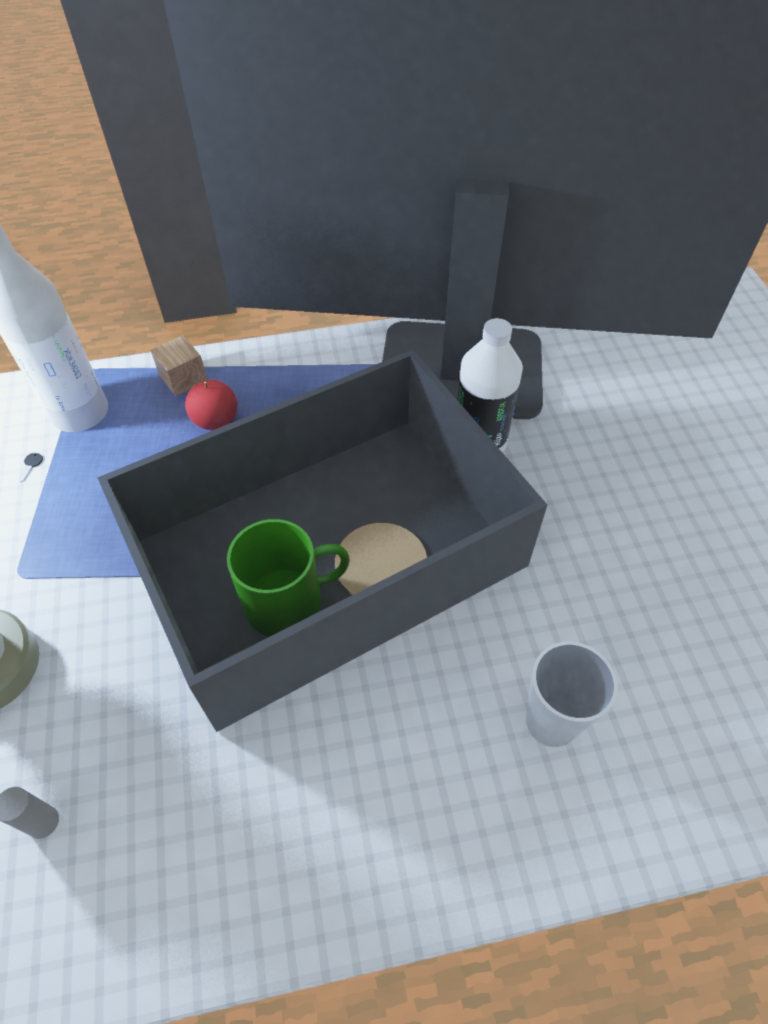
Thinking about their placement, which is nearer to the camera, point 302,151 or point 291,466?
point 302,151

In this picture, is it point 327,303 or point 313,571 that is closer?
point 313,571

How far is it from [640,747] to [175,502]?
1.823 feet

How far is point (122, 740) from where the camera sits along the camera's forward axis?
0.708 metres

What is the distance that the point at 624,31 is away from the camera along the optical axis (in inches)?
25.14

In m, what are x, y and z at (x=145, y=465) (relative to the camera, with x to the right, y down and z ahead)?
(-0.249, -0.049, 0.752)

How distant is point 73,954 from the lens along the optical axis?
1.986 feet

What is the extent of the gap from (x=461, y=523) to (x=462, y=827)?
33.4cm

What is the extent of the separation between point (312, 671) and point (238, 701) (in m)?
0.079

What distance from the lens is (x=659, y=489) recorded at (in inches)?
34.67

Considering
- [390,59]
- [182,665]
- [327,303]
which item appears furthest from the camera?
[327,303]

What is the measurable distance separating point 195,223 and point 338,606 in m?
1.817

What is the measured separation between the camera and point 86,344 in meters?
2.330

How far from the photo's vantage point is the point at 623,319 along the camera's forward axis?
0.893 metres

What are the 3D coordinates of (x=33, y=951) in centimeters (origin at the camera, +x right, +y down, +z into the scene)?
(-29.6, 37.1, 60.7)

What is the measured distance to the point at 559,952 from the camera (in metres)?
1.362

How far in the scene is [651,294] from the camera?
0.859 metres
